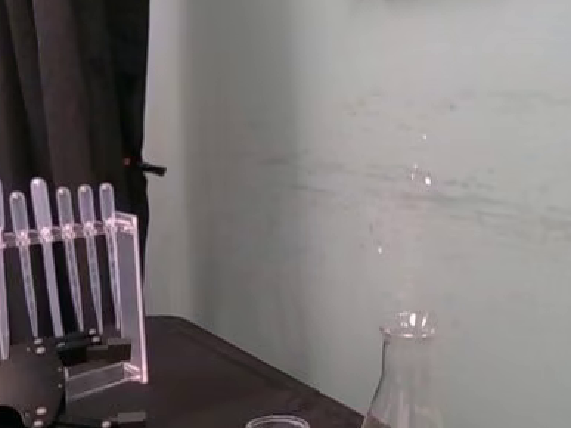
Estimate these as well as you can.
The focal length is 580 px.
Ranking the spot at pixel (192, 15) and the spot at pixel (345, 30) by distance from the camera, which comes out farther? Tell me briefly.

Looks like the spot at pixel (192, 15).

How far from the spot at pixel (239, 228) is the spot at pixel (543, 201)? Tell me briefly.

Approximately 0.657 metres.

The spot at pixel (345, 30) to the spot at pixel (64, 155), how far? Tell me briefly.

Roughly 0.474 metres.

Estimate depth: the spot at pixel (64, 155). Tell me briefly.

0.901 metres.

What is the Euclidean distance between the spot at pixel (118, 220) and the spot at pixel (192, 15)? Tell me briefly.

Straight line: 0.774 metres.

